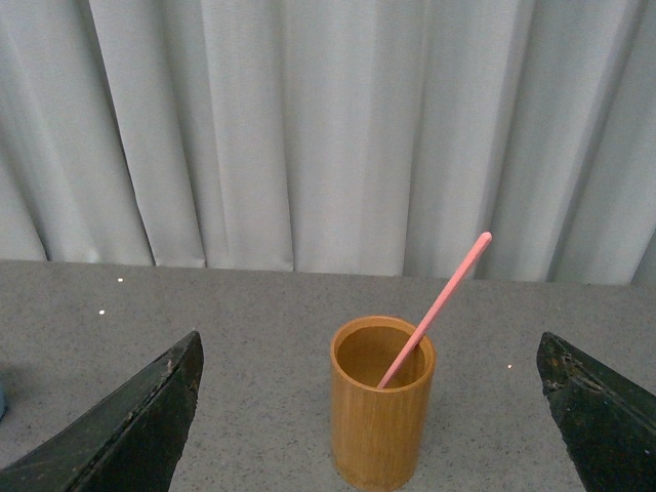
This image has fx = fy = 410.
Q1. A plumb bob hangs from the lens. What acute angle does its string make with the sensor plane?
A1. 30°

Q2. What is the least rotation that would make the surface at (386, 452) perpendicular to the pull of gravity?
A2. 89°

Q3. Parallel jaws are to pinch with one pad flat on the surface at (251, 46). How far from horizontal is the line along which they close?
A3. 4°

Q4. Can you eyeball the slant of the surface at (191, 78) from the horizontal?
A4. 88°

